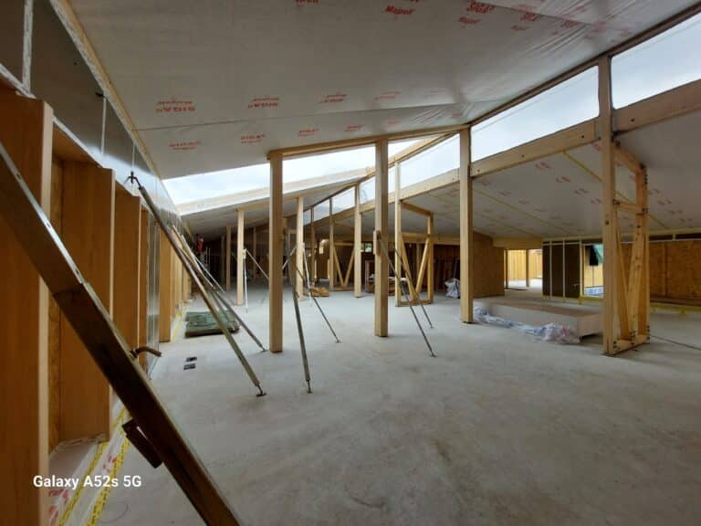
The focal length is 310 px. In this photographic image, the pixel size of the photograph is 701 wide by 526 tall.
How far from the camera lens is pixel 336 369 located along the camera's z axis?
305 cm

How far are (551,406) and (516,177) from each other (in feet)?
13.4

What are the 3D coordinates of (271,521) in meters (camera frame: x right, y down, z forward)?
(-0.32, 1.06, 1.25)

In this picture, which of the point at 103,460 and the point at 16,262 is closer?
the point at 16,262

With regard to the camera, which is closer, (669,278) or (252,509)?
(252,509)

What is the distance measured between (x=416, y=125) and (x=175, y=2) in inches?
144

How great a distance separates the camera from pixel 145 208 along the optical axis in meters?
2.74

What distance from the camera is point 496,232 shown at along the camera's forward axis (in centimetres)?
861

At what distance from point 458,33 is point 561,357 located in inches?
133

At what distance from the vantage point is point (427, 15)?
74.9 inches

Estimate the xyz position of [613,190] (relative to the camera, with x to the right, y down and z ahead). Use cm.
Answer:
(304, -84, 354)

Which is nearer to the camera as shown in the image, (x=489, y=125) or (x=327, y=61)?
(x=327, y=61)

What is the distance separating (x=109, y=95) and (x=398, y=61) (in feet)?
6.44

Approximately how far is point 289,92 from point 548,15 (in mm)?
1957

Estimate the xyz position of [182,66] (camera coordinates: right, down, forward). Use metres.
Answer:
(-1.01, -1.19, 1.85)

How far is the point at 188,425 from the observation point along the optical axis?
2.01 meters

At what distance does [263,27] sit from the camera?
169 centimetres

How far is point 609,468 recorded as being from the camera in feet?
5.22

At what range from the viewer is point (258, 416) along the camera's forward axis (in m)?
2.13

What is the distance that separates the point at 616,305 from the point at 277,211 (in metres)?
4.17

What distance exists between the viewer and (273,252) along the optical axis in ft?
11.7

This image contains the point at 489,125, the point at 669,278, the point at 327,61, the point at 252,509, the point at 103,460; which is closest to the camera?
the point at 252,509

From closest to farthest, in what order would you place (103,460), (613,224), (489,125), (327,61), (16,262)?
(16,262)
(103,460)
(327,61)
(613,224)
(489,125)
